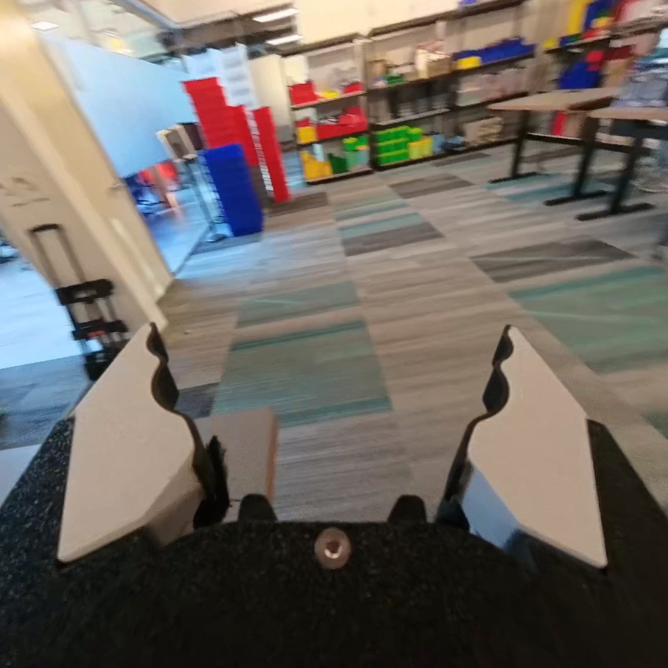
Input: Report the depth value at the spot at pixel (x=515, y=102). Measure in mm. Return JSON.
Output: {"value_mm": 3149}
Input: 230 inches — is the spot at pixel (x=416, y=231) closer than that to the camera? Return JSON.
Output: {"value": true}
